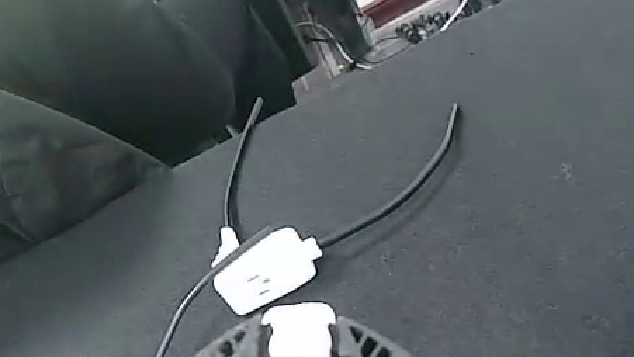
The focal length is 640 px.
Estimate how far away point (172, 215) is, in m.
0.42
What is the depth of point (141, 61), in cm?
53.2
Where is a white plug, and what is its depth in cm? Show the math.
Position in the image: (276, 267)
Edges: (225, 300), (314, 240)
Span in pixels = √((314 − 225)² + (300 − 240)²) = 107 px
Real span ≈ 5.6 cm
Depth = focal length × real span ÷ span in pixels = 640 × 5.6 ÷ 107 = 33.5 cm
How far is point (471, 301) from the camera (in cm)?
29.1
